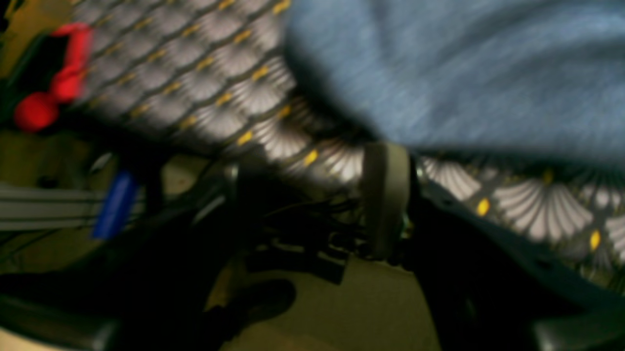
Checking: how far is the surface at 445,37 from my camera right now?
12.0 cm
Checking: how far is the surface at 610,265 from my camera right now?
9.6 cm
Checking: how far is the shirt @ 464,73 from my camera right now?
11.7 cm
